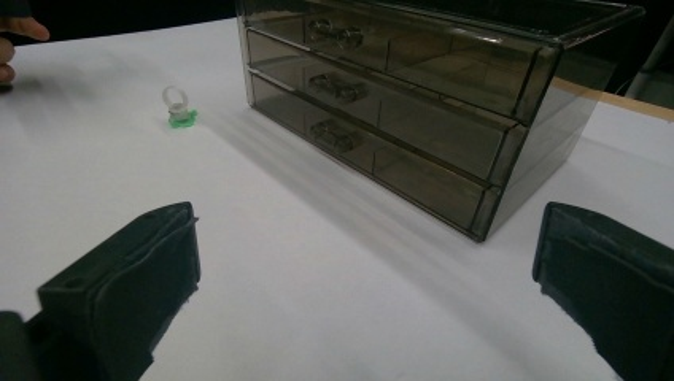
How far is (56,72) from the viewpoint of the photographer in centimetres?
37.9

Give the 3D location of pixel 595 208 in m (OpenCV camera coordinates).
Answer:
(0.160, 0.011, 0.211)

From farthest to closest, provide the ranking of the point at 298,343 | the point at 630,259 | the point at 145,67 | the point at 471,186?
the point at 145,67 > the point at 471,186 > the point at 298,343 > the point at 630,259

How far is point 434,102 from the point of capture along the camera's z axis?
174 millimetres

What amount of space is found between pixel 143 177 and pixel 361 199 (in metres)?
0.146

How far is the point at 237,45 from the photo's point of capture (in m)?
0.476

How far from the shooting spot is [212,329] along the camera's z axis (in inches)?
5.66

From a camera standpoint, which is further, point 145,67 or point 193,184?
point 145,67

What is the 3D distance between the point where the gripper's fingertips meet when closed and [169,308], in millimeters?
62

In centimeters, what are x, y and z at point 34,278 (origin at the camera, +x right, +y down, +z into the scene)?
(-14.3, 4.2, 16.3)

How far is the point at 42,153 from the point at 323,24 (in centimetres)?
22.2

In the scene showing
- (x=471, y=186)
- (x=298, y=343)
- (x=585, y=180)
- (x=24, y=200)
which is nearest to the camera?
(x=298, y=343)

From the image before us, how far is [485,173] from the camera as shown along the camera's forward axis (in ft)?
0.550

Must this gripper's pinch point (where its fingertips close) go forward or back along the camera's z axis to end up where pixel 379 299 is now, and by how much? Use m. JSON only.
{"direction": "forward", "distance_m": 0.044}

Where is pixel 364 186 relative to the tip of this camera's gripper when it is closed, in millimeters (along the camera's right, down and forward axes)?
(10, -9, 113)

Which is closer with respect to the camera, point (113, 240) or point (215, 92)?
point (113, 240)

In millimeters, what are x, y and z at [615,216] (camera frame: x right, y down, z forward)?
(168, 16, 206)

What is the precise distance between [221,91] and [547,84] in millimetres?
297

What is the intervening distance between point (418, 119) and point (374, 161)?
0.149ft

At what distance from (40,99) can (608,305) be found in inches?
17.05

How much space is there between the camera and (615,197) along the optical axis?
220 mm

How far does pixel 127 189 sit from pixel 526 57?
0.751 feet

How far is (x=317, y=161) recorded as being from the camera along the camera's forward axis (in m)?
0.249

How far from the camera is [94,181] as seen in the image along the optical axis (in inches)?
8.83

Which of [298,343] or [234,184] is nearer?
[298,343]

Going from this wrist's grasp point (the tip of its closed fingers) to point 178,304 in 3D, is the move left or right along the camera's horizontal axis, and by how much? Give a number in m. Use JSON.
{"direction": "left", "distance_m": 0.044}

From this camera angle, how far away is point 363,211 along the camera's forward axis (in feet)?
0.674
